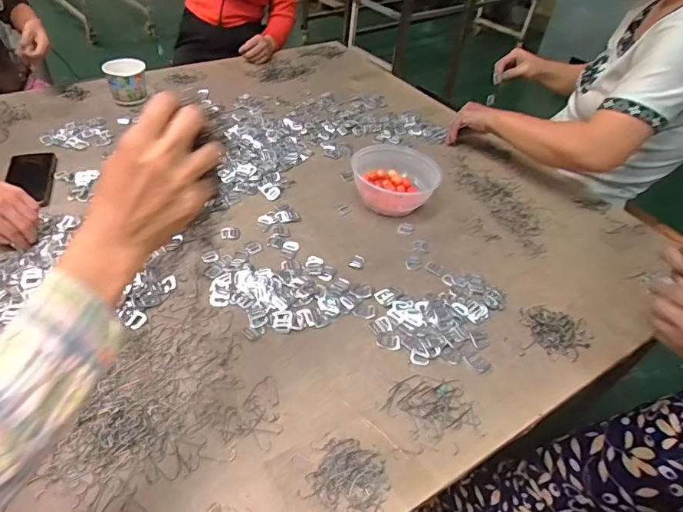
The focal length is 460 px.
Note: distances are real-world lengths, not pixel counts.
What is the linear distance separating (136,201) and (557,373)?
1.939ft

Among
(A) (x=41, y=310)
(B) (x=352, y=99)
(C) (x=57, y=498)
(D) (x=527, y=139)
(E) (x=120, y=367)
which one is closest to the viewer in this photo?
(A) (x=41, y=310)

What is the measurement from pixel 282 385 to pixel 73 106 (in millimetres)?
903

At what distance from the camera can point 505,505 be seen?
2.989 feet

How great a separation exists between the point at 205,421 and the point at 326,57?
3.938 ft

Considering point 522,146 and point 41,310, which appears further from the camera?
point 522,146

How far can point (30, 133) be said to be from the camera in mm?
957

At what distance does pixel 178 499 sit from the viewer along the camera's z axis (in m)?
0.47

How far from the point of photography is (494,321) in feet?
2.31

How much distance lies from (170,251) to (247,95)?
58.9 centimetres

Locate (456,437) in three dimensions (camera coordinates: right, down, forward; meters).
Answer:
(0.135, 0.216, 0.558)

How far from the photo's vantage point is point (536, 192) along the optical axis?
38.51 inches

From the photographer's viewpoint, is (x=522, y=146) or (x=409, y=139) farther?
(x=409, y=139)

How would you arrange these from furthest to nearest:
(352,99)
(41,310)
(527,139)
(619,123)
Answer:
1. (352,99)
2. (527,139)
3. (619,123)
4. (41,310)

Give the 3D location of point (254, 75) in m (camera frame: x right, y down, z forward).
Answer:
(-0.243, -0.502, 1.265)

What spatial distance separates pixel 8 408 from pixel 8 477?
0.139 feet

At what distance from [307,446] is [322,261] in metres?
0.30

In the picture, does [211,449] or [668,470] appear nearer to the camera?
[211,449]

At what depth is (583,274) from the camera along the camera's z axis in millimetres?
808

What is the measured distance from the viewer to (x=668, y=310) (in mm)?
531

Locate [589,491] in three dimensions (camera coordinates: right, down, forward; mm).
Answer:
(411, 393, 798)

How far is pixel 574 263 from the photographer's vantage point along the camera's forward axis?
82.4cm

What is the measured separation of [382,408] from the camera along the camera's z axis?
577 millimetres
